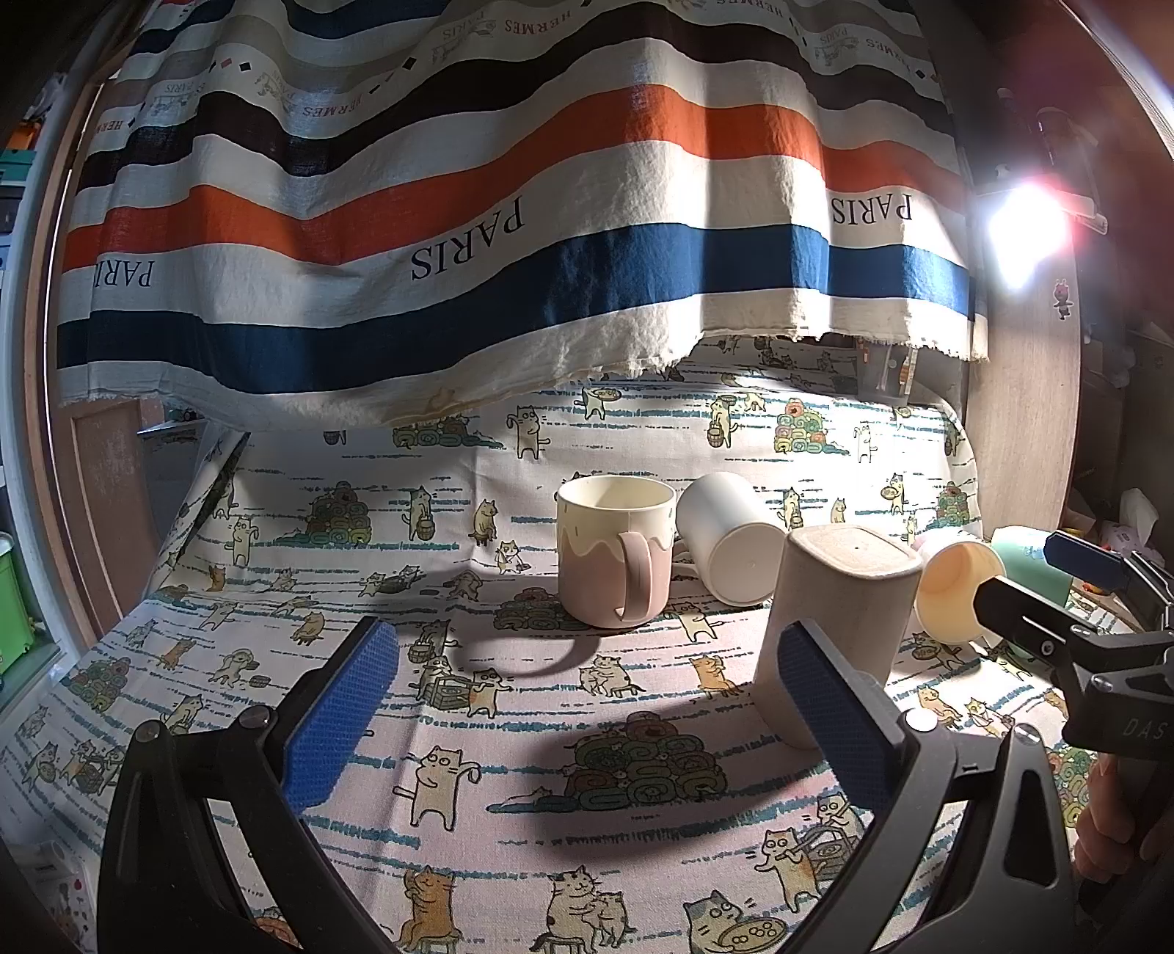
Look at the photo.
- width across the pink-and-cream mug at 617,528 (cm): 7.5
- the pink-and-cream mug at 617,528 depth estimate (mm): 272
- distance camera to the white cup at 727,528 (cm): 30.9
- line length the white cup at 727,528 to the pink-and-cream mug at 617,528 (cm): 9.0
